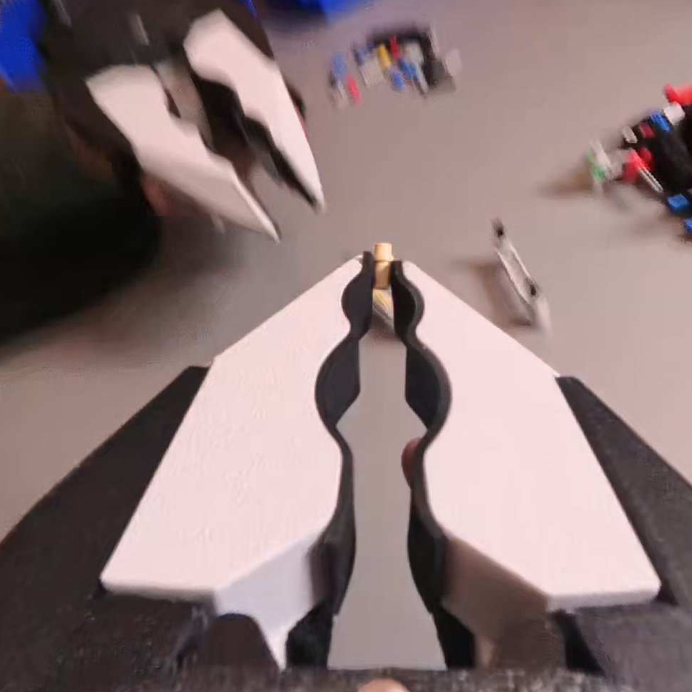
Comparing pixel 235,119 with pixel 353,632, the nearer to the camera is pixel 353,632.
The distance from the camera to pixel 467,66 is 39.3 cm.
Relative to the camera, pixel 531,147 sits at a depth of 31.5 cm.
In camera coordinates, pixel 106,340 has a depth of 33.9 cm.
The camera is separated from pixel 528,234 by 27.5 cm.
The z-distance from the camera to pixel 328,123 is 40.9 cm.
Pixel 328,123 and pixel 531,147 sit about 15.8 cm from each other.
